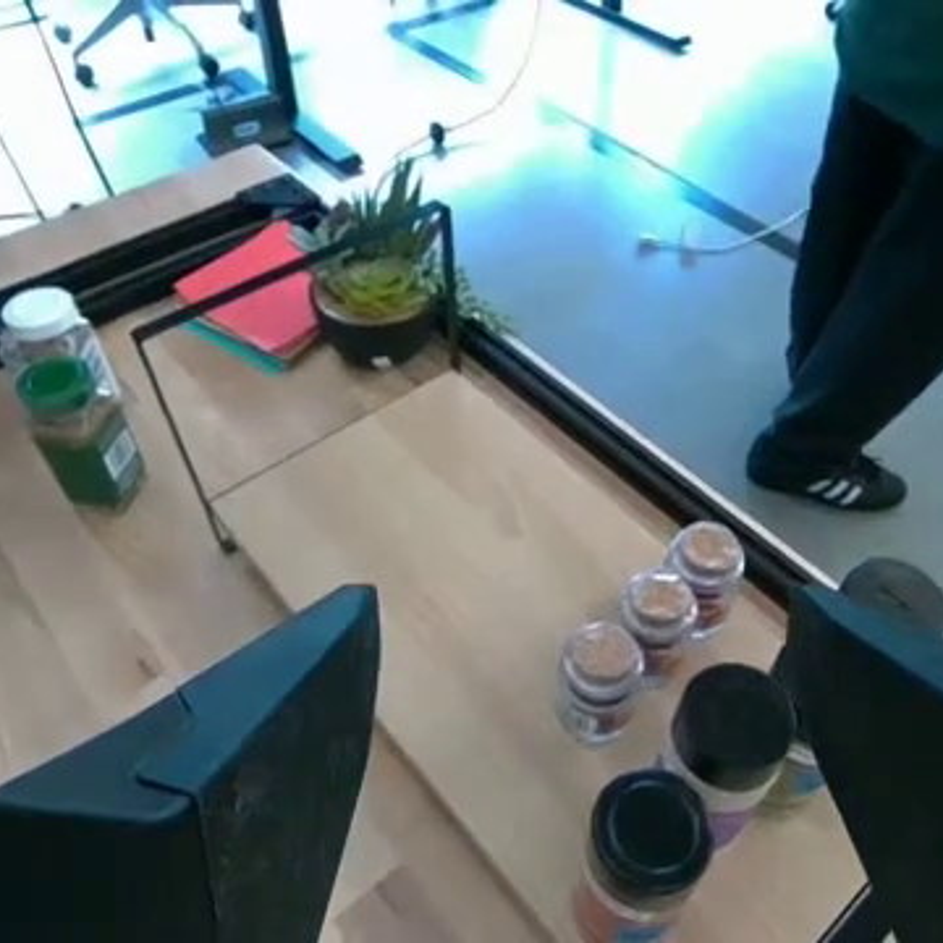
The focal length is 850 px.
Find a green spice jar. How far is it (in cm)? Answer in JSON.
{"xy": [82, 433], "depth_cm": 52.5}
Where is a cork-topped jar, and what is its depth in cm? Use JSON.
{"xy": [705, 551], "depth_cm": 43.9}
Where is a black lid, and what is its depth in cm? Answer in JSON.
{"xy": [734, 719], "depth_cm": 32.6}
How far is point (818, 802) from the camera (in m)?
0.420
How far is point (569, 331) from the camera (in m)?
1.969
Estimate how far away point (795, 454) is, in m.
1.530
